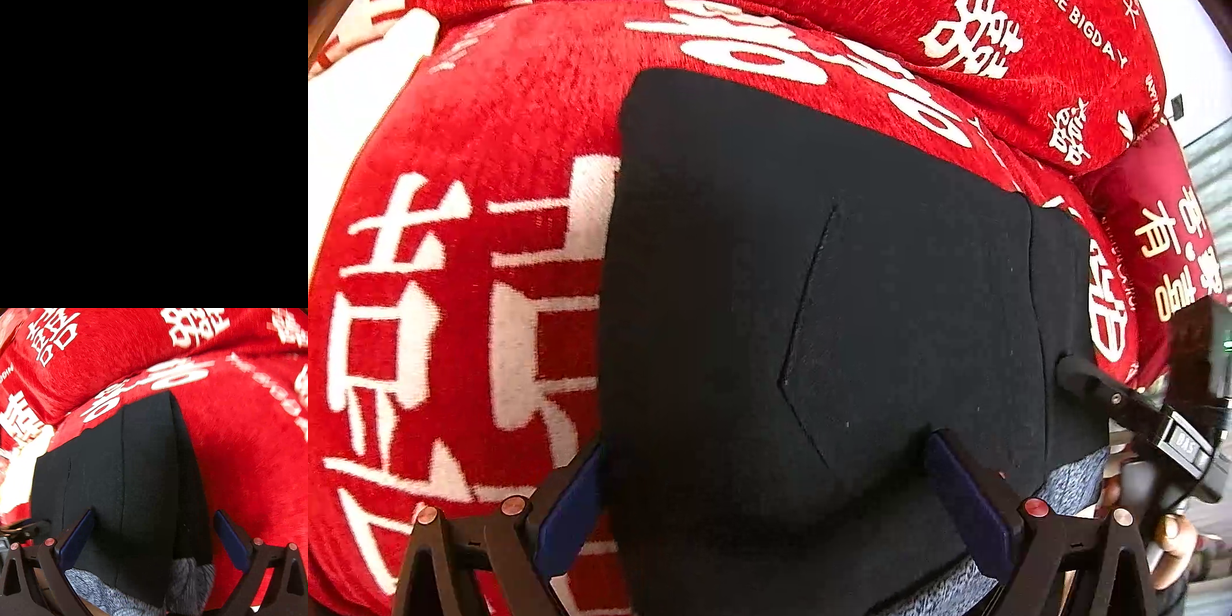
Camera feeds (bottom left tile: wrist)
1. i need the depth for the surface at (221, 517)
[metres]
Around 0.090 m.
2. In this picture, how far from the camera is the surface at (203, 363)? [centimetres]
That's 27.7 cm.
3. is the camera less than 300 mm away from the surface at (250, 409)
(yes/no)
yes
